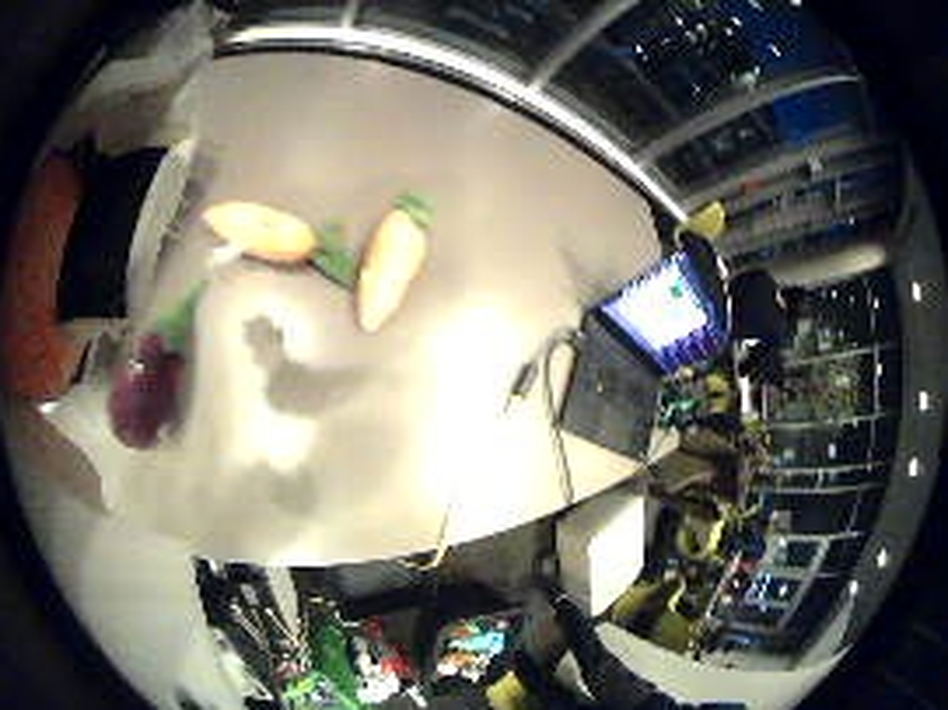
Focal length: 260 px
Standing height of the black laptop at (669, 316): 8.1 inches
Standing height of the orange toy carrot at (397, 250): 2.3 inches
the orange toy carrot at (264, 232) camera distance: 9.0 inches
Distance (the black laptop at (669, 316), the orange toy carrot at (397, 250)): 21.7 inches
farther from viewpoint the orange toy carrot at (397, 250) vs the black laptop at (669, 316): The black laptop
